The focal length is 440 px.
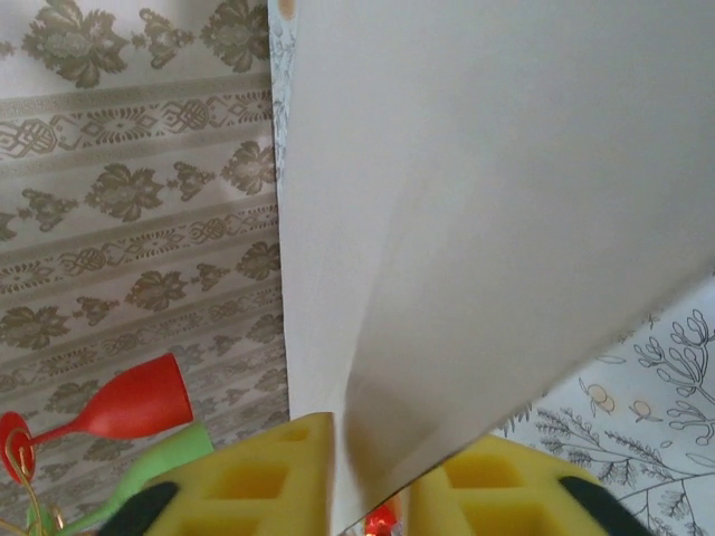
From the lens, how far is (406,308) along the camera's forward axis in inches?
3.60

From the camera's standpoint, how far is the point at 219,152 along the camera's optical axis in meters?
0.470

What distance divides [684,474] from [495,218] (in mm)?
178

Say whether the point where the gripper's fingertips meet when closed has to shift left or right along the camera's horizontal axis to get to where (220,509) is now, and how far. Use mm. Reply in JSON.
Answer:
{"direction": "left", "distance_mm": 20}

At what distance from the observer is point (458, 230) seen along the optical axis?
0.079 metres

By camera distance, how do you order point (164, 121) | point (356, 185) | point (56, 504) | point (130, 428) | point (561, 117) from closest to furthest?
point (561, 117)
point (356, 185)
point (164, 121)
point (130, 428)
point (56, 504)

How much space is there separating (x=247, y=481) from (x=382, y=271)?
5.1cm

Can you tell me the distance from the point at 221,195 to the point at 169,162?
71 mm

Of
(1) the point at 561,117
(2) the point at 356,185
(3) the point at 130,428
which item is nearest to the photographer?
(1) the point at 561,117

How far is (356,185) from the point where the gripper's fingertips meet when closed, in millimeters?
59

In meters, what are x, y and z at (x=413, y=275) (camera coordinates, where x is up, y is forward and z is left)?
(-0.002, 0.090, -0.011)

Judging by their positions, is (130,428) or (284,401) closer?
(130,428)

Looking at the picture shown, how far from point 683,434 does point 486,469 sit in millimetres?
151

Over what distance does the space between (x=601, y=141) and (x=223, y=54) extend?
0.431m

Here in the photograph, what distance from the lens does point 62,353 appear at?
0.521m

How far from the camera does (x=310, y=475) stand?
0.066 metres

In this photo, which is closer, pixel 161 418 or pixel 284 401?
pixel 161 418

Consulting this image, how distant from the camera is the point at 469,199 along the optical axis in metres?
0.077

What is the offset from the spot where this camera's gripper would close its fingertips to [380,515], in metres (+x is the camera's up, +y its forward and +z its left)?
(-0.228, 0.367, -0.020)

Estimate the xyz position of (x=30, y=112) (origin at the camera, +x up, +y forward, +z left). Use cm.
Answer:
(13.1, 36.2, 27.7)

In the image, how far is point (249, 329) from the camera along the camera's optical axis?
667 millimetres

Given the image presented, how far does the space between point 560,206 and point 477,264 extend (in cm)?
1.7

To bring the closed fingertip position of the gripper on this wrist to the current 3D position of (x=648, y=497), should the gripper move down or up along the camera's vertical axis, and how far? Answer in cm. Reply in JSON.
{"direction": "down", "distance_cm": 6.8}

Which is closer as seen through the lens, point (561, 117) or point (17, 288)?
point (561, 117)

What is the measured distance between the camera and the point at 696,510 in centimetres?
17.7

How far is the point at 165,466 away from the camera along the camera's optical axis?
1.451 ft

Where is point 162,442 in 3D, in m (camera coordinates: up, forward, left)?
(-0.189, 0.468, 0.214)
